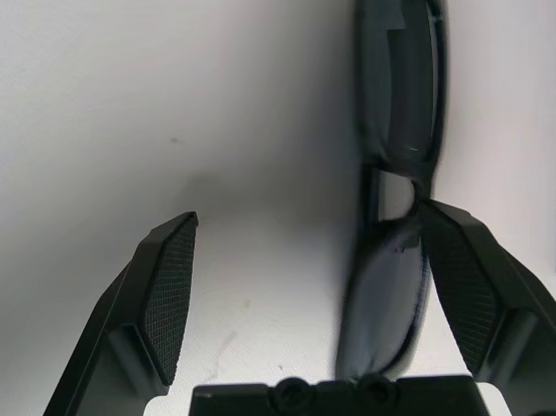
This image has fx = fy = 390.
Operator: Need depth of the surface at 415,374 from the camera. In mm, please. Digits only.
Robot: 172
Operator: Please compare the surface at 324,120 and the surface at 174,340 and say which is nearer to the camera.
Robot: surface at 174,340
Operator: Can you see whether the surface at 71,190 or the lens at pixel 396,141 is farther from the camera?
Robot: lens at pixel 396,141
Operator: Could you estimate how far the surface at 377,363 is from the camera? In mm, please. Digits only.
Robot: 158
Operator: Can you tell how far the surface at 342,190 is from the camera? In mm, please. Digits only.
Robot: 150
